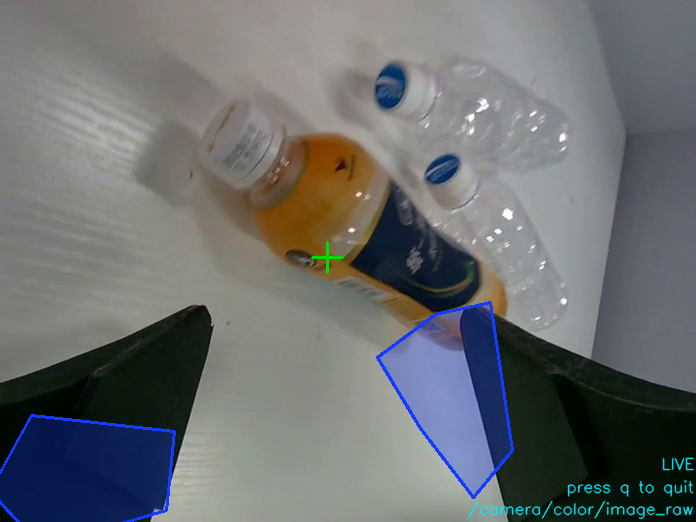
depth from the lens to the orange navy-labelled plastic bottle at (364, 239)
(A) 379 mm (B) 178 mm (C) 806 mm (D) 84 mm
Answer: (B)
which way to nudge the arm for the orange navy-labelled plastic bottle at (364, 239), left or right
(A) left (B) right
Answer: (B)
